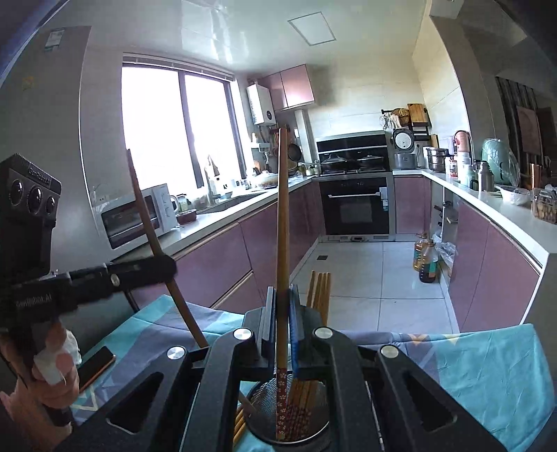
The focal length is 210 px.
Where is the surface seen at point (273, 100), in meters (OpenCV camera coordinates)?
(-0.081, -1.820, 2.342)

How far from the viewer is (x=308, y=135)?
8.441 feet

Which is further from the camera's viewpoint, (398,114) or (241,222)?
(398,114)

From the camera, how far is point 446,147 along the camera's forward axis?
1536mm

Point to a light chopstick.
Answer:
(282, 226)

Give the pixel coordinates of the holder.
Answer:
(313,422)

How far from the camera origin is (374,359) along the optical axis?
0.067 m

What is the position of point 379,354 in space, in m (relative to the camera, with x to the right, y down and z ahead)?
(0.036, 0.041, 0.064)

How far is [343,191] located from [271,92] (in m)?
1.612

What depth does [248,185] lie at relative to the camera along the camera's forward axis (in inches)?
87.31

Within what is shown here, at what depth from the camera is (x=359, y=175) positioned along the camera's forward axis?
2073 mm

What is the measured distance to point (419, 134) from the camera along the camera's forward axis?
1942 mm

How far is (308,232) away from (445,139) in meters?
1.861

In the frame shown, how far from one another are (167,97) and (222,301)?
67.16 inches

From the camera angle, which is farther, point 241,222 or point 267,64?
point 267,64

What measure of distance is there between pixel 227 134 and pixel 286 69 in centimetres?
119.7

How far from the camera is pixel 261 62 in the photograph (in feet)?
5.938

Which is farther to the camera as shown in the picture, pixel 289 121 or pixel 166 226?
pixel 289 121

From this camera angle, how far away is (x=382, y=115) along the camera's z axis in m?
2.088

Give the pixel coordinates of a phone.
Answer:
[95,367]
